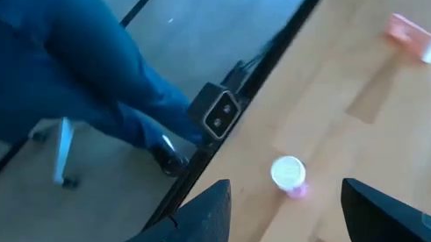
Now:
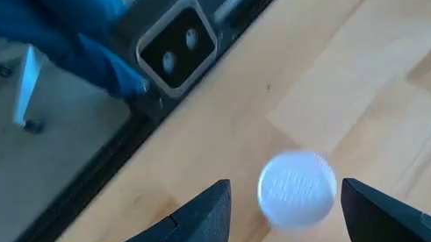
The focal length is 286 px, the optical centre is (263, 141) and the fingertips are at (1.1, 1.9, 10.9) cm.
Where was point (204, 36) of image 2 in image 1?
[233, 106]
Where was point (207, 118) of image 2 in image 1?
[239, 150]
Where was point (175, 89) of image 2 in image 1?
[220, 137]
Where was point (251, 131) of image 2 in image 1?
[264, 153]
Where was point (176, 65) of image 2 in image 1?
[221, 124]
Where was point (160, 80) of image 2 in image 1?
[213, 133]
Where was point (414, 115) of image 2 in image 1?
[351, 132]
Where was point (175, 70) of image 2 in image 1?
[220, 127]
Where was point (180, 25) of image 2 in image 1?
[221, 103]
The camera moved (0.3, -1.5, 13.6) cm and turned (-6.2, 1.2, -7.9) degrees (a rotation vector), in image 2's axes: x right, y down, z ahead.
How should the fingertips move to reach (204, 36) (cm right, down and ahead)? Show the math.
In image 1: (233, 106)
Lens distortion: small
With the camera's turn undone = (233, 106) rotated by (6.2, -1.2, 7.9) degrees = (234, 70)
Disparity in y = 70 − 36 = 34 px
Pixels from centre = 70 − 141 = -71 px
Depth = (focal length × move down − pixels from centre × move ahead) ÷ disparity = (286 × (-1.5) − (-71) × 13.6) ÷ 34 = (-429 − (-965.6)) ÷ 34 = 536.6 ÷ 34 = 15.8 cm
Right of the camera = (x − centre x) × depth ÷ focal length = (204 − 263) × 15.8 ÷ 286 = -3.3 cm
Down from the camera = (y − centre y) × depth ÷ focal length = (36 − 141) × 15.8 ÷ 286 = -5.8 cm
Offset = (right, down, depth) − fingertips = (-3.3, -5.8, 15.8) − (1.1, 1.9, 10.9) = (-4.4, -7.7, 4.9) cm
Between the fingers? no
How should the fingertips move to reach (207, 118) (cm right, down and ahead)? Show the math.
In image 1: (239, 150)
Lens distortion: small
With the camera's turn undone = (239, 150) rotated by (6.2, -1.2, 7.9) degrees = (234, 115)
Disparity in x = 234 − 207 = 27 px
Pixels from centre = 234 − 263 = -29 px
Depth = (focal length × move right − pixels from centre × move ahead) ÷ disparity = (286 × 0.3 − (-29) × 13.6) ÷ 27 = (85.8 − (-394.4)) ÷ 27 = 480.2 ÷ 27 = 17.8 cm
Right of the camera = (x − centre x) × depth ÷ focal length = (207 − 263) × 17.8 ÷ 286 = -3.5 cm
Down from the camera = (y − centre y) × depth ÷ focal length = (118 − 141) × 17.8 ÷ 286 = -1.4 cm
Offset = (right, down, depth) − fingertips = (-3.5, -1.4, 17.8) − (1.1, 1.9, 10.9) = (-4.6, -3.3, 6.9) cm
Between the fingers? no
